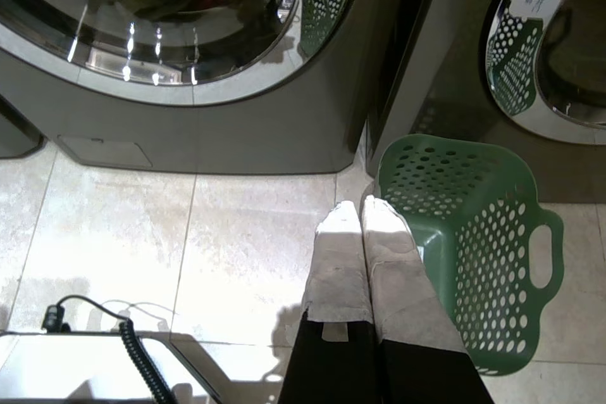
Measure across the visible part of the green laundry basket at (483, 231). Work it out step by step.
Actual span ≈ 35.5 cm
Edge pixels: (430, 135), (539, 330)
Span in the image = √((539 − 430)² + (330 − 135)²) = 223 px
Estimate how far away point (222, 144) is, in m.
0.833
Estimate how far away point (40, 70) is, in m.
0.618
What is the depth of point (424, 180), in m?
0.821
